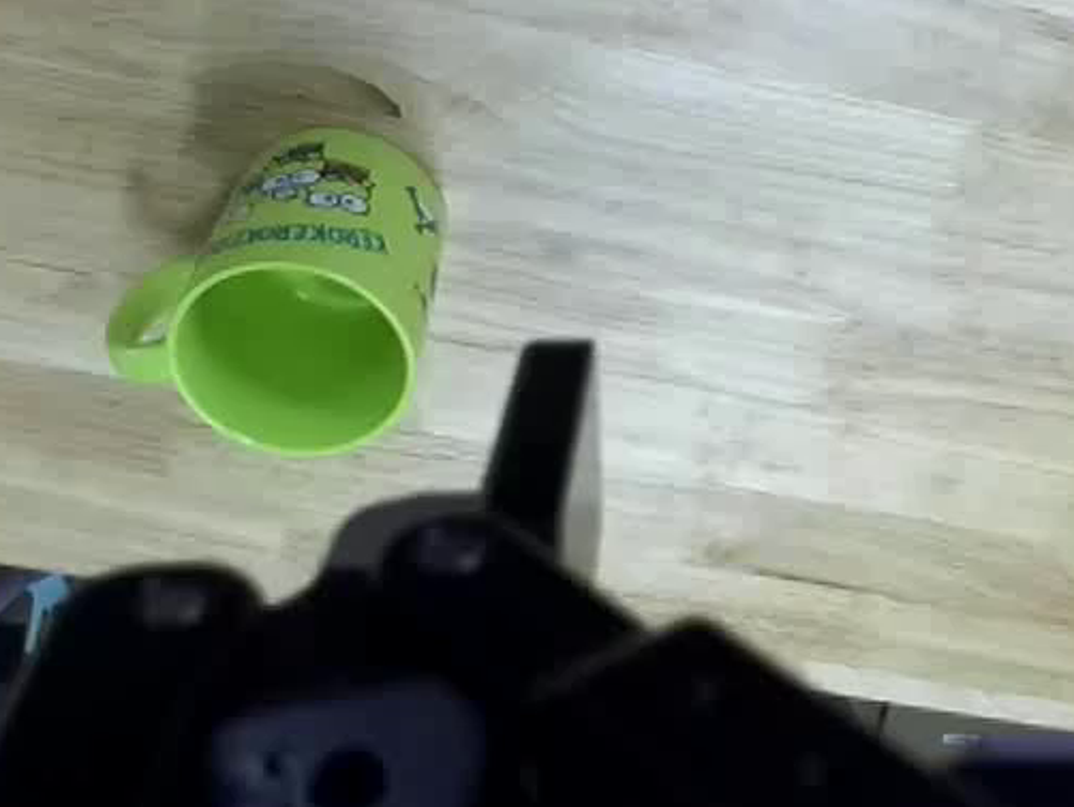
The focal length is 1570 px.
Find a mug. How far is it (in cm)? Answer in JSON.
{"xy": [272, 324], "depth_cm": 61.1}
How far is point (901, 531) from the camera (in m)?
0.724
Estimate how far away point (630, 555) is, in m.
0.727
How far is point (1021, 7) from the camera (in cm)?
58.6
